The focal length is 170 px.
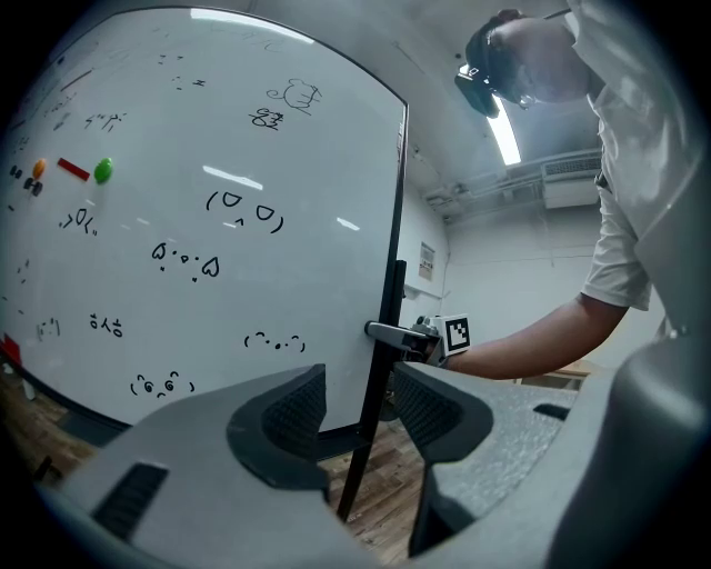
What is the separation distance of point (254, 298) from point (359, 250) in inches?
6.49

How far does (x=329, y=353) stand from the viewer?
0.229 metres

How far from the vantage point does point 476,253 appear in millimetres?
2612

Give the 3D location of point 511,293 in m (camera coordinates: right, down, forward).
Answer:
(2.335, 0.177, 2.026)

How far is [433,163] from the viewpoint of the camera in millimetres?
2059

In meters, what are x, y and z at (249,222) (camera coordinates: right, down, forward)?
(-0.128, -0.070, 0.172)

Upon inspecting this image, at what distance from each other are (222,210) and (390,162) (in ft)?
1.088

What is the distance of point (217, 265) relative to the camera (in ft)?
0.497

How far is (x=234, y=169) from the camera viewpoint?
15.7cm

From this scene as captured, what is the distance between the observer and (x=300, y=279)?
20.8 centimetres

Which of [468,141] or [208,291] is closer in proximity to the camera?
[208,291]

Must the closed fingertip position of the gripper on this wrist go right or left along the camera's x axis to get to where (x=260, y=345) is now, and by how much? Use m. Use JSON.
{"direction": "left", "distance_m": 0.124}

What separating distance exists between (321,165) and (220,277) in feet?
0.696

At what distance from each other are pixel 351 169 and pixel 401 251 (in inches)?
81.56

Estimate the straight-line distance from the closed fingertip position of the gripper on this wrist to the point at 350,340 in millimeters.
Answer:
146

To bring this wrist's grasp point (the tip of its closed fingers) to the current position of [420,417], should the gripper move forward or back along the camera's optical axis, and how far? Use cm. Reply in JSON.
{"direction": "back", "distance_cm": 4.7}

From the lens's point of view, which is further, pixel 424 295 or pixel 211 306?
pixel 424 295

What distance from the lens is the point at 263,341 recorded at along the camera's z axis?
179 millimetres

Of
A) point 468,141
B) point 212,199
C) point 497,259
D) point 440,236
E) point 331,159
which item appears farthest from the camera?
point 440,236

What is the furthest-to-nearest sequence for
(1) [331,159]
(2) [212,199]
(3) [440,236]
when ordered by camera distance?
(3) [440,236], (1) [331,159], (2) [212,199]

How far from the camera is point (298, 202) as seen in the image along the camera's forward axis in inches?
8.12

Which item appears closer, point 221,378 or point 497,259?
point 221,378

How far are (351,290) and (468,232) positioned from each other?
3.448 m

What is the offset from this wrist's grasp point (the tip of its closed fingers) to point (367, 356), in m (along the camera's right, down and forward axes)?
(0.008, 0.071, 0.158)

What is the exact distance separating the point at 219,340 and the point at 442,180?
302.7 centimetres

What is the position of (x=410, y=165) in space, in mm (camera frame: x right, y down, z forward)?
(752, -1683, 2062)

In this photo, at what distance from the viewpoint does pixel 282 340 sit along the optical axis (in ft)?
0.629
